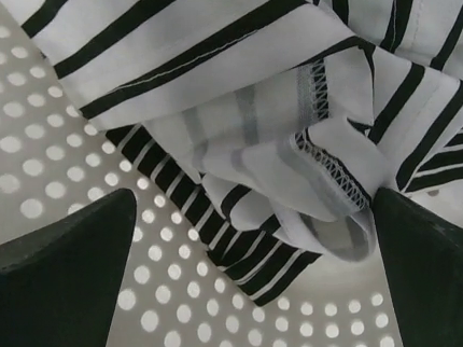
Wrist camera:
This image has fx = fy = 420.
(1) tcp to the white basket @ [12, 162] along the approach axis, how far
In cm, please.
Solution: 1.0 cm
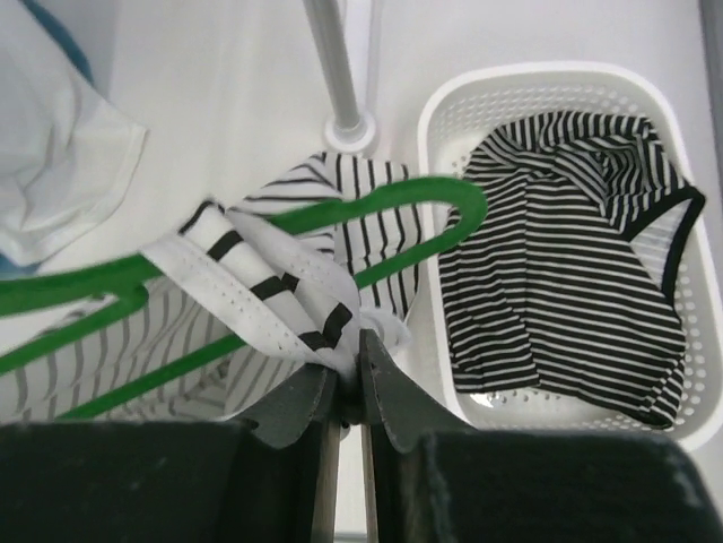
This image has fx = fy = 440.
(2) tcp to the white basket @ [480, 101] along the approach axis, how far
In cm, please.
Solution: 33.8 cm
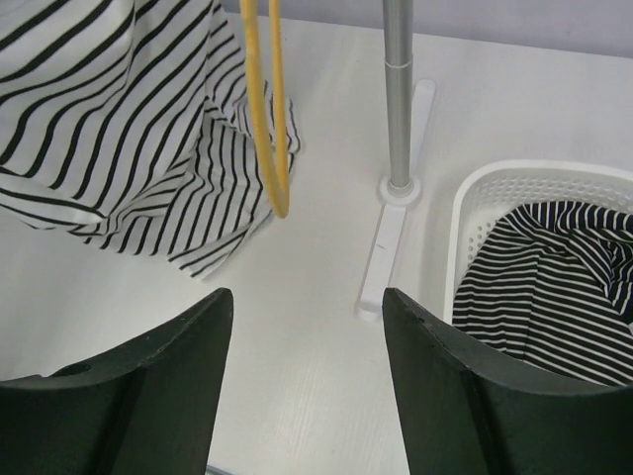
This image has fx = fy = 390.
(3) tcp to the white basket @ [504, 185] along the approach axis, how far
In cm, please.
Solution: 28.0 cm
